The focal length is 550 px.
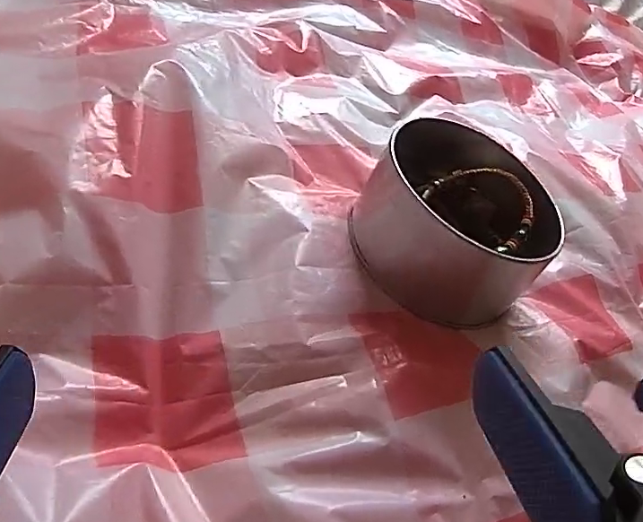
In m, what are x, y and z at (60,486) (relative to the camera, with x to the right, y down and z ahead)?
(-0.080, 0.074, 0.152)

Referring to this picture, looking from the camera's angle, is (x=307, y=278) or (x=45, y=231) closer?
(x=45, y=231)

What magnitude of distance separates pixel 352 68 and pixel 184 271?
21.6 centimetres

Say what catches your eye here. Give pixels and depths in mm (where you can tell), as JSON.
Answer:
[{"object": "checked sheet", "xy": [165, 170], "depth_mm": 233}, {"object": "tin", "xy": [456, 233]}]

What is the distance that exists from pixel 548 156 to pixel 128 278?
30.4cm

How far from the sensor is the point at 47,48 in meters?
0.251

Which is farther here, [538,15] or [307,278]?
[538,15]

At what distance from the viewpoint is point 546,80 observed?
486 mm

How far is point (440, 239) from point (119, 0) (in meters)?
0.248

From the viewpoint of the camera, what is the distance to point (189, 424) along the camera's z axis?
194mm

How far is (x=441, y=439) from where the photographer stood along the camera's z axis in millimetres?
212

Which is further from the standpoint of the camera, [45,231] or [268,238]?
[268,238]

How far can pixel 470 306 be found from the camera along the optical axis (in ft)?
0.810

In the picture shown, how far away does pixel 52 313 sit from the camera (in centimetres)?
18.4

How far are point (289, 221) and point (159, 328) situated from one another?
0.268 feet

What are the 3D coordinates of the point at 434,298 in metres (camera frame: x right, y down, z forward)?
(0.051, 0.017, 0.246)

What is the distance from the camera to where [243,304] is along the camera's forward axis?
0.222 metres

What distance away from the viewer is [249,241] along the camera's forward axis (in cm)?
24.0
